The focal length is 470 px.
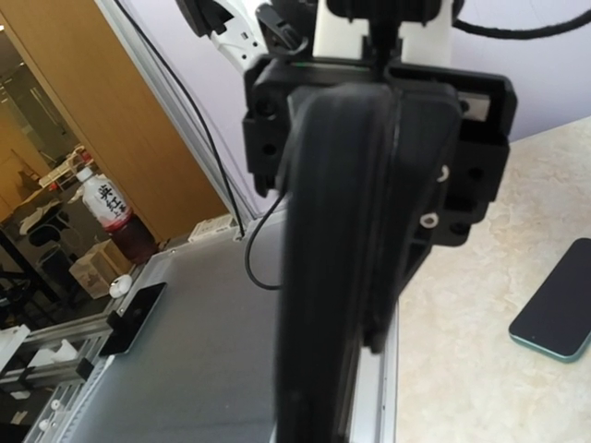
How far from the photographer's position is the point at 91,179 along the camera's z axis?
0.917m

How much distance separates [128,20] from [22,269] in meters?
3.144

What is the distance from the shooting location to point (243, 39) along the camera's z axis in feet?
1.595

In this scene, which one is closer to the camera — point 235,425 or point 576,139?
point 235,425

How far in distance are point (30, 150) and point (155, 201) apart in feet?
13.140

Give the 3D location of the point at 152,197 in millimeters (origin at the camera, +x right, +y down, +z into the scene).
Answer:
(-504, -87, 1677)

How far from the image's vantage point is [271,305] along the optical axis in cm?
63.3

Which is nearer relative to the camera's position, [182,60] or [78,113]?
[182,60]

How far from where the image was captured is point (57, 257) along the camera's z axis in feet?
10.894

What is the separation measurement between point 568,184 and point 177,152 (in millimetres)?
1264

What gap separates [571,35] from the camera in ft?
2.005

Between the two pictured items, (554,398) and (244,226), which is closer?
(554,398)

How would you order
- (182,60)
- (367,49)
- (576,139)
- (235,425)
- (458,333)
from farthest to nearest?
(182,60)
(576,139)
(235,425)
(458,333)
(367,49)

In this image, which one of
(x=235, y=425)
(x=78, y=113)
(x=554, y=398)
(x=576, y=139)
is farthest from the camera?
(x=78, y=113)

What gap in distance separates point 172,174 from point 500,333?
53.63 inches

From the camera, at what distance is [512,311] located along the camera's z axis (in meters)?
0.432

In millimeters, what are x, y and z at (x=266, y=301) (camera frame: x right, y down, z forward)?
(-34, 110, 647)

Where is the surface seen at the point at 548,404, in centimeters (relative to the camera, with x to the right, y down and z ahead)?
(20.7, 14.8, 33.8)

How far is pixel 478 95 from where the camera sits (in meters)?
0.157

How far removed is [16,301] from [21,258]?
0.324 metres

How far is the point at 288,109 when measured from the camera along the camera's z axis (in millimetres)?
163

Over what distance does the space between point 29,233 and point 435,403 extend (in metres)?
3.345

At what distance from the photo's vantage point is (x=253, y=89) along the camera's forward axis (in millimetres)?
160
